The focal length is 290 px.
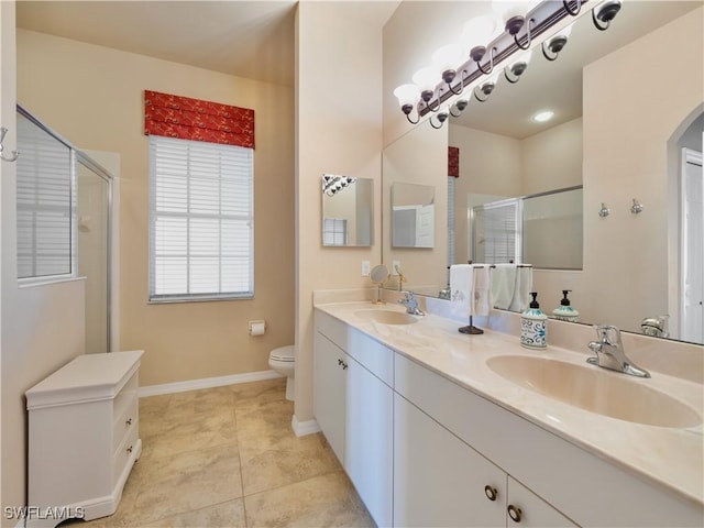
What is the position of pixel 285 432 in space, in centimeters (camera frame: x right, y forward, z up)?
(-44, 195, -112)

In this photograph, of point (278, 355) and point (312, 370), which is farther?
point (278, 355)

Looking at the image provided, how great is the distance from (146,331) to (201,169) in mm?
1492

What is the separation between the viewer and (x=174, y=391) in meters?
2.56

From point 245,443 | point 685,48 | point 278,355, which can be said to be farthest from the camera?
point 278,355

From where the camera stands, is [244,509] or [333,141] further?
[333,141]

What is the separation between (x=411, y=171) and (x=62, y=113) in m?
2.72

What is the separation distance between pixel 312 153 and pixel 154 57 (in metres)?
1.83

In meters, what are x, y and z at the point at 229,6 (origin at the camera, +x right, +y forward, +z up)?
(-0.84, 2.00, 1.76)

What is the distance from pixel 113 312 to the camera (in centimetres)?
238

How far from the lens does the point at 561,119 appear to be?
3.65 ft

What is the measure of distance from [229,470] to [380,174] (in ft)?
6.87

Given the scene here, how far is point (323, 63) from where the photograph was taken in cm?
202

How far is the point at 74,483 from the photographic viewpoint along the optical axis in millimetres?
1287

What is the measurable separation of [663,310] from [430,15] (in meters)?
1.92

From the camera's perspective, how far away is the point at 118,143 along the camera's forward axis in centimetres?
242

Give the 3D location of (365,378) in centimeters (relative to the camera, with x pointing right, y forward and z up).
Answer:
(6, 129, -50)

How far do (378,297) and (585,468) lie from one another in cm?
170

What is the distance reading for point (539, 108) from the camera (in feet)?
3.94

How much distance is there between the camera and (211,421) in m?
2.09

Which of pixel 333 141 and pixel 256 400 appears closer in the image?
pixel 333 141

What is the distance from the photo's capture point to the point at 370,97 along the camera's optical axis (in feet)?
7.20

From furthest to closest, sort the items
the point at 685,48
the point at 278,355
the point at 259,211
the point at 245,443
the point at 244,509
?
the point at 259,211, the point at 278,355, the point at 245,443, the point at 244,509, the point at 685,48
